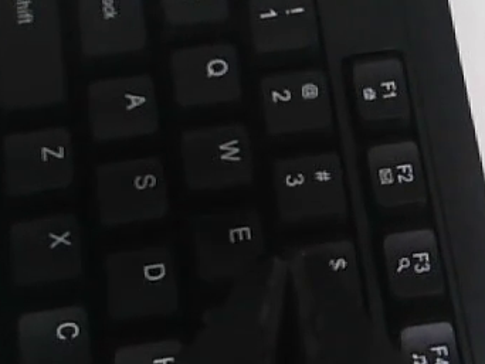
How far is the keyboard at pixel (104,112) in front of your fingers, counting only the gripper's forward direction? 4.5 centimeters
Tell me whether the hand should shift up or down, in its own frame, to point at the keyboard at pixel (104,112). up
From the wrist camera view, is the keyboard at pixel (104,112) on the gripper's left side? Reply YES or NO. YES
